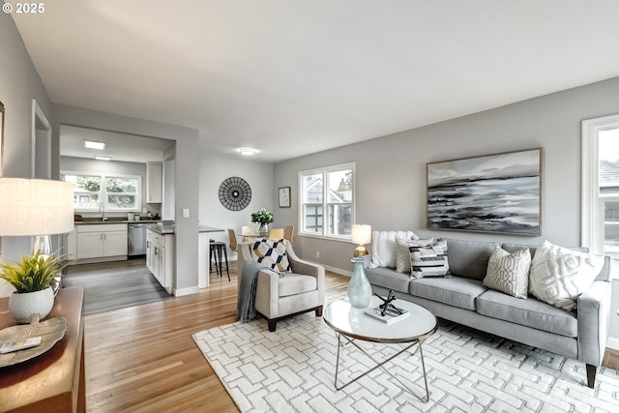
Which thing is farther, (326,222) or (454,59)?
(326,222)

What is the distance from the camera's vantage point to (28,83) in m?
2.21

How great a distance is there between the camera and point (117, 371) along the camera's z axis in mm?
2182

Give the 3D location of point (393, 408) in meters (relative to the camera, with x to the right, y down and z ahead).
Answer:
(0.54, 1.30, 1.80)

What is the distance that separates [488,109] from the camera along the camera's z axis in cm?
334

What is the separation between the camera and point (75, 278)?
4895 mm

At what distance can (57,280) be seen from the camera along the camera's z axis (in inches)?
67.7

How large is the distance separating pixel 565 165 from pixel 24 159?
4731mm

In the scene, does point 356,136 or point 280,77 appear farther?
point 356,136

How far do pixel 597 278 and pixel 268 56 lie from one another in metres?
3.38

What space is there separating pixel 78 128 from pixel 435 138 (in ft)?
15.7

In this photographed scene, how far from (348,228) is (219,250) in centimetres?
251

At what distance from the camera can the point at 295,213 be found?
6.55 metres

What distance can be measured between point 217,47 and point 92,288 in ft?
13.9

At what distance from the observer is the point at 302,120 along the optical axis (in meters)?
3.80

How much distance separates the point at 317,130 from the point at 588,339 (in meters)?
3.61

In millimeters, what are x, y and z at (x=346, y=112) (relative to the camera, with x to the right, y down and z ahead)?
(461, -1161, 3473)

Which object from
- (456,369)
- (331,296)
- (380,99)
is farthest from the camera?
(331,296)

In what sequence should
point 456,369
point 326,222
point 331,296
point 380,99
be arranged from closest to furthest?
point 456,369, point 380,99, point 331,296, point 326,222

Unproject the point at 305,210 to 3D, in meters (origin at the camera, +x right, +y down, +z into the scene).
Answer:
(-0.10, 0.09, 6.34)

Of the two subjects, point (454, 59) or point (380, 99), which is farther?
point (380, 99)

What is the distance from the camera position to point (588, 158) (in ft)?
8.74

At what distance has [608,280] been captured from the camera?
8.00 feet
